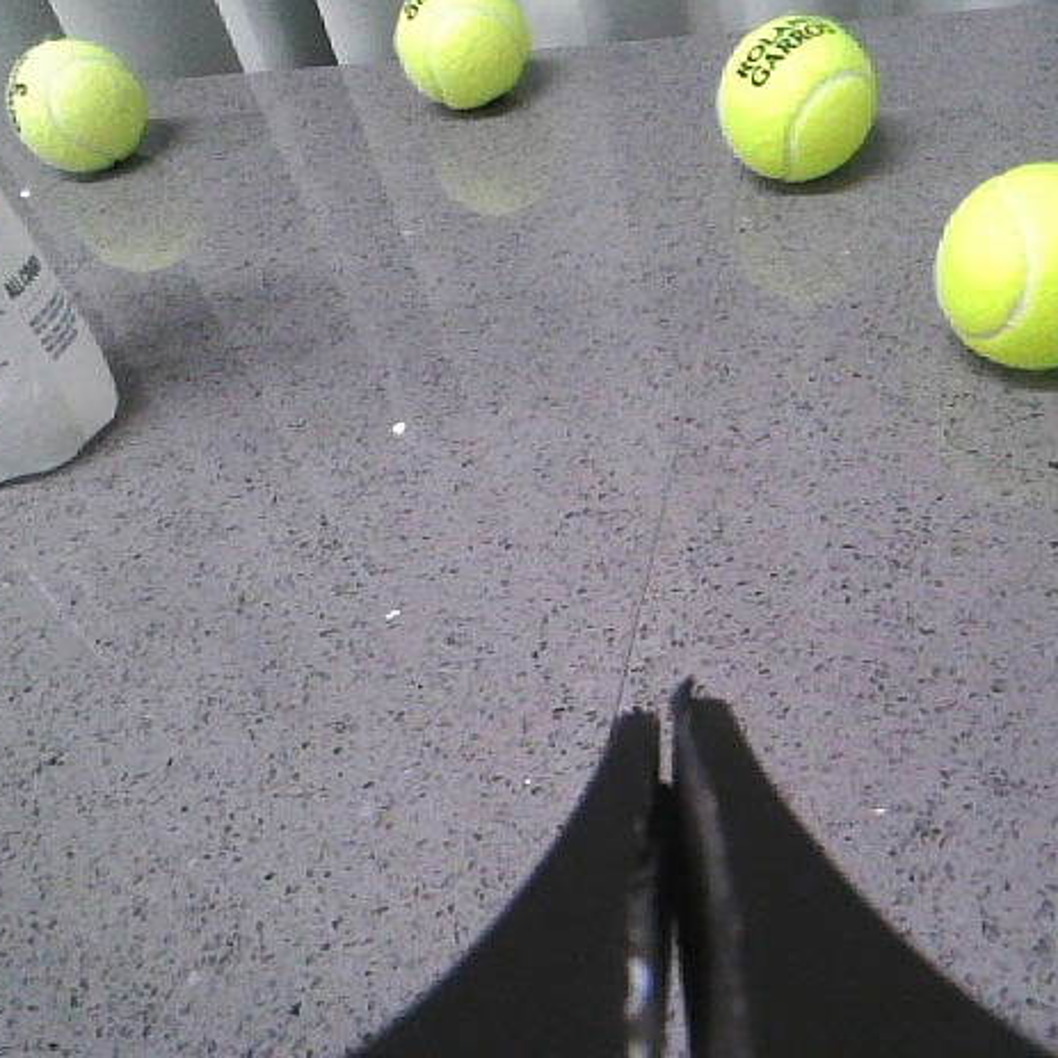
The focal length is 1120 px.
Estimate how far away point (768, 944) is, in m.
0.072
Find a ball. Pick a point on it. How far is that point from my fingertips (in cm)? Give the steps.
Where the fingertips would meet: pixel (682, 791), depth ≈ 11.7 cm
Ball: pixel (1043, 263), depth ≈ 34.9 cm
Forward = object depth - fingertip depth = 34.9 - 11.7 = 23.2 cm
Right of the fingertips ≈ 11.7 cm
Down from the fingertips ≈ -10.0 cm
Straight-line distance = sqrt(forward^2 + right^2 + down^2) = sqrt(23.2^2 + 11.7^2 + (-10.0)^2) = 27.8 cm
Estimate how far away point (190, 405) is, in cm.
45.2
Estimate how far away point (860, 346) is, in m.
0.413
